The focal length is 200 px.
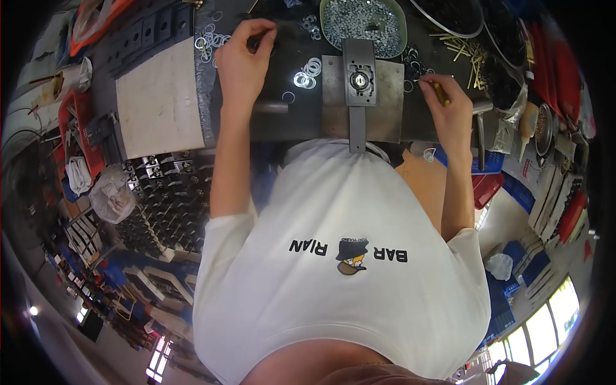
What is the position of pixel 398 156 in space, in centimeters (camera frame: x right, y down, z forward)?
(30.6, -10.0, 56.3)

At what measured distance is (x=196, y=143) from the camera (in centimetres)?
38.6

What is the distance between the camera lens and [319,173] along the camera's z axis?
0.380 meters

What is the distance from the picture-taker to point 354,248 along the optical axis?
0.792ft

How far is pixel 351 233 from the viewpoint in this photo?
0.862 ft

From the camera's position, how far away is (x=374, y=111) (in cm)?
31.7

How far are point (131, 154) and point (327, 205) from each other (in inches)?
22.72

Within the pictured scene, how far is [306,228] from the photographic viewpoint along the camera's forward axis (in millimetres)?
277

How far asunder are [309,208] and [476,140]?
41.1cm

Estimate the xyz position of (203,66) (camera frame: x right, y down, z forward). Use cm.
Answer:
(-19.6, -24.7, 30.8)

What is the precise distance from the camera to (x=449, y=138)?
0.750 feet

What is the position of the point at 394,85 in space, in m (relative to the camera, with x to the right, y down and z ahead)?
(0.163, -0.179, 0.282)

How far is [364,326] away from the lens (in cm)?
14.8

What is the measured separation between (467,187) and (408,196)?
120 millimetres

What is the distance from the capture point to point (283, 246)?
0.259 m

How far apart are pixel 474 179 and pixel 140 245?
2.484 metres
